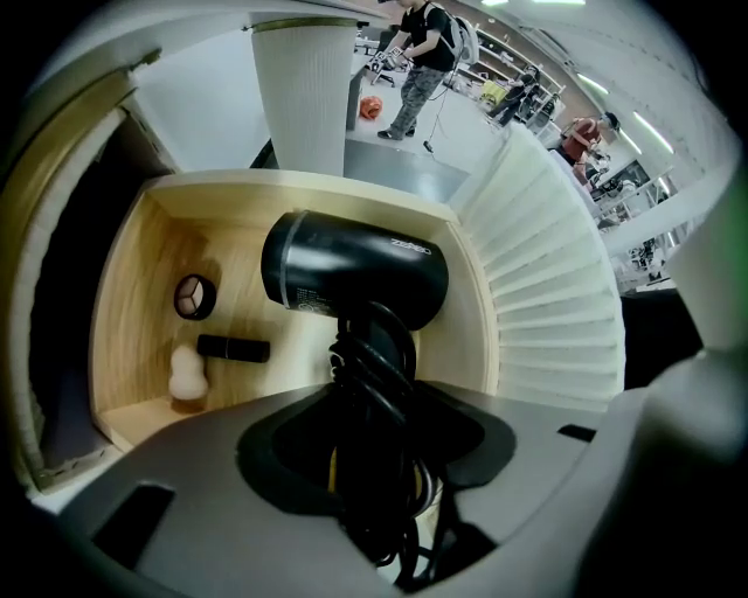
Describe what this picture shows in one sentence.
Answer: A fisheye view from a gripper shows a black hair dryer with its cord wrapped around the handle over a light wooden drawer holding a few small cosmetic-looking items, with people standing in a bright workspace behind.
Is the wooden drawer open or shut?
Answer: The wooden drawer is open.
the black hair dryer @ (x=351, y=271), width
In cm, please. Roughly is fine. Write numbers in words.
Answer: Five centimetres.
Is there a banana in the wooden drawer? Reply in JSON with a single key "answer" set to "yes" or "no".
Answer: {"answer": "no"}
